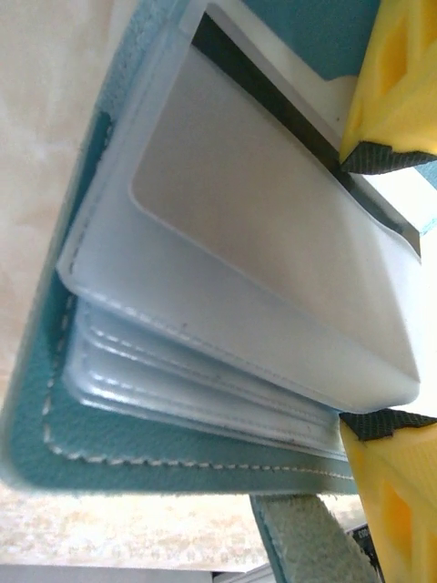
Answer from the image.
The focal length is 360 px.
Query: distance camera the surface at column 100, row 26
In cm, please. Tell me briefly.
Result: The surface at column 100, row 26 sits about 7.7 centimeters away.
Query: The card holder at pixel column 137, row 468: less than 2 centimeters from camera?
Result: no
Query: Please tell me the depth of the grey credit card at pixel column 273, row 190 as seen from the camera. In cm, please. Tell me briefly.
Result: 7.4 centimeters, roughly.
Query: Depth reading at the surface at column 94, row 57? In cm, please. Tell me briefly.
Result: About 8.1 centimeters.
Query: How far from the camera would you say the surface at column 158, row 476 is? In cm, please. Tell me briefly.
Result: Looks like 5.9 centimeters.
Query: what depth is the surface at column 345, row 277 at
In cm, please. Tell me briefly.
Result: Roughly 8.2 centimeters from the viewpoint.
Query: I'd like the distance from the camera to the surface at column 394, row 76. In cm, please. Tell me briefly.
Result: 7.1 centimeters, roughly.
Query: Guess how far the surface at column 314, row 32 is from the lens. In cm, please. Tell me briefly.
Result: About 7.8 centimeters.
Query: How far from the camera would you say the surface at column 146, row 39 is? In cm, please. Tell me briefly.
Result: 6.7 centimeters, roughly.
